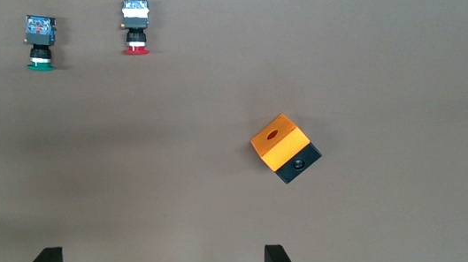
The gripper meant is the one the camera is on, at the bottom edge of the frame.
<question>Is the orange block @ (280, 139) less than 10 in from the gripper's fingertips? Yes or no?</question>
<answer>No</answer>
